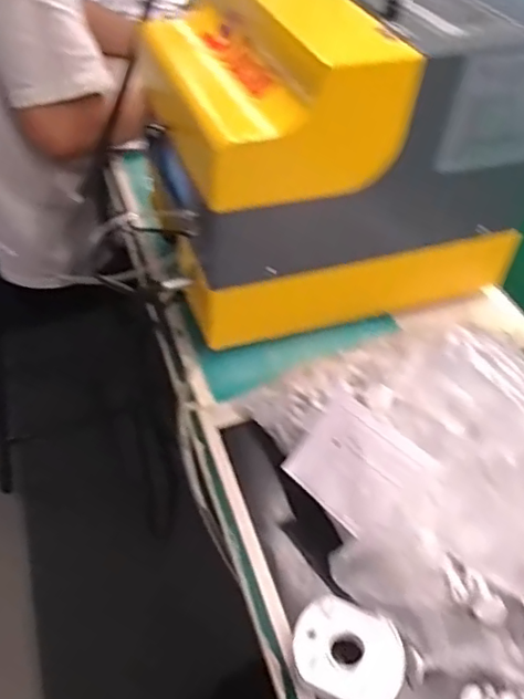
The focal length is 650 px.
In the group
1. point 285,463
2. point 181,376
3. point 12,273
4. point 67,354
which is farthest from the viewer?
point 67,354

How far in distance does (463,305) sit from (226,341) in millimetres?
267

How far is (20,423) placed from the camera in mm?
1273

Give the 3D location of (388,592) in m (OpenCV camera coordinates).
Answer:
(0.084, 0.162, 0.441)

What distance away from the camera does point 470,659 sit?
17.95 inches

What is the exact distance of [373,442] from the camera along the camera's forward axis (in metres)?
0.476

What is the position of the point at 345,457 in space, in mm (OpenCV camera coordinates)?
(62, 80, 486)

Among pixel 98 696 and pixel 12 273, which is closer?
pixel 12 273

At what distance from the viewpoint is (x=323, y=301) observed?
630 mm

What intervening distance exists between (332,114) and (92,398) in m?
1.000

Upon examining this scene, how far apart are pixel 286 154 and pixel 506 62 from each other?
18.6 centimetres

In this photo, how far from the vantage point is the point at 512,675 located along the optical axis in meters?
0.449

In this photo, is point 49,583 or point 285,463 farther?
point 49,583

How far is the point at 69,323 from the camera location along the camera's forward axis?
132.0cm

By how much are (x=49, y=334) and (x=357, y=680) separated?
1.049 meters

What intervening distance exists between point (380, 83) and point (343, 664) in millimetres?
406

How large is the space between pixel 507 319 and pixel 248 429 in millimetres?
306

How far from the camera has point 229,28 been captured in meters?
0.581

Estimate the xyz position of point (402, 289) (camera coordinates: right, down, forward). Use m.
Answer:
(0.144, -0.062, 0.664)

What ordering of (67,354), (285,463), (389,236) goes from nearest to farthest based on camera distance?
(285,463) → (389,236) → (67,354)

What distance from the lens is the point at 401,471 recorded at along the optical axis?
45.6 cm

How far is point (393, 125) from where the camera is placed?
1.657 feet
